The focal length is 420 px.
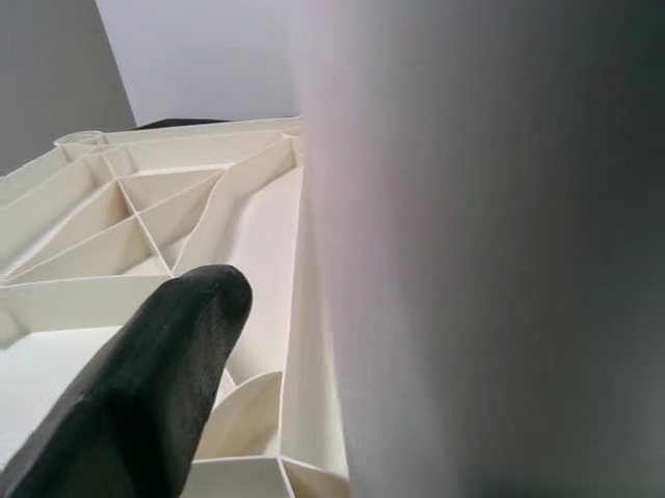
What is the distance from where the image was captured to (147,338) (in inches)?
2.77

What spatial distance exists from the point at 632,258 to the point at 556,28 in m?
0.07

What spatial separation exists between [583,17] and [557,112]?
0.077ft

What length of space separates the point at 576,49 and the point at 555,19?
0.01 meters

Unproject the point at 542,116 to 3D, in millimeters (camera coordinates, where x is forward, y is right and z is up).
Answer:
(116, 58, 36)

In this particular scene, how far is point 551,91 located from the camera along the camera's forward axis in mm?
108

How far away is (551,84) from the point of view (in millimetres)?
107

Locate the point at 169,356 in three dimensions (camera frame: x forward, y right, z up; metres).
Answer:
(0.067, -0.026, -0.018)

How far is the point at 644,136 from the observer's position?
0.12 metres

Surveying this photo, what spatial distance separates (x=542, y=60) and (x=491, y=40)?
3.2cm

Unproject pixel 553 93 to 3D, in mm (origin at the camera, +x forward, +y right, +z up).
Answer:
(108, 57, 39)

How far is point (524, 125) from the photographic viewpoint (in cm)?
12.2

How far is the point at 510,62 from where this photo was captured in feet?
0.39

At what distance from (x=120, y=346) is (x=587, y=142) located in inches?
5.22

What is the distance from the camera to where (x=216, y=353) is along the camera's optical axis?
0.07 meters

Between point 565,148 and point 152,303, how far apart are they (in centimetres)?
11.8

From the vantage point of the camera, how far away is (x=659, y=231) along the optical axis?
0.377ft

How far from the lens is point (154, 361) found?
0.221 feet
